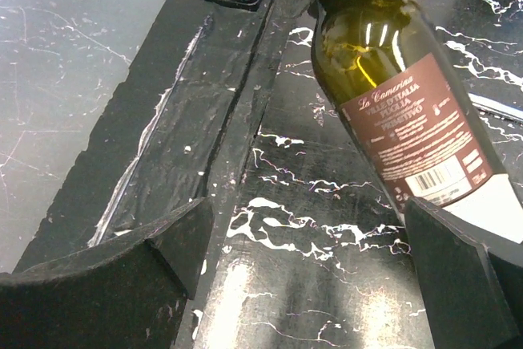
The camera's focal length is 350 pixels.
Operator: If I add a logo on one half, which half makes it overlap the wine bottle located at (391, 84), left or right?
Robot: right
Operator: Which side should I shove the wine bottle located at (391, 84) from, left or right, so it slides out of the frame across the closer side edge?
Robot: left
